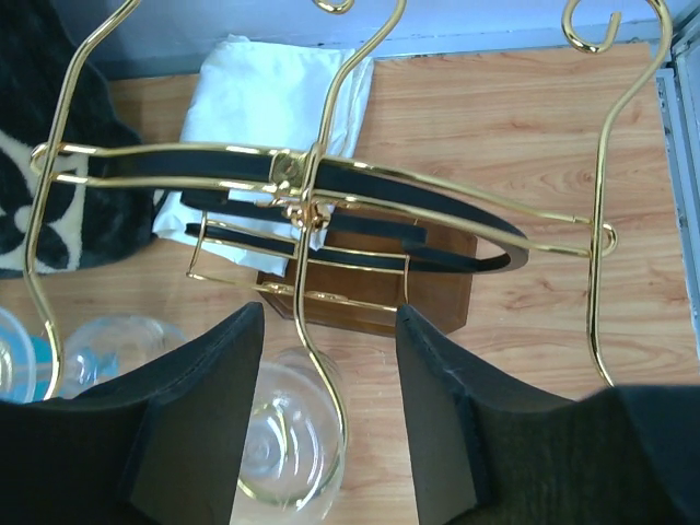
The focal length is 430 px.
the point at [458, 431] vs the point at [581, 123] closest - The point at [458, 431].
the point at [547, 197] vs the point at [229, 213] closest - The point at [229, 213].
the point at [464, 394] vs the point at [293, 97] closest - The point at [464, 394].
the point at [544, 384] range from camera - 0.42 metres.
Euclidean distance the point at [544, 384] to the point at [293, 97] - 0.39 metres.
straight-line distance the point at [464, 394] to the point at [229, 213] - 0.21 metres.
the point at [581, 123] / the point at [458, 431] distance - 0.49 metres.
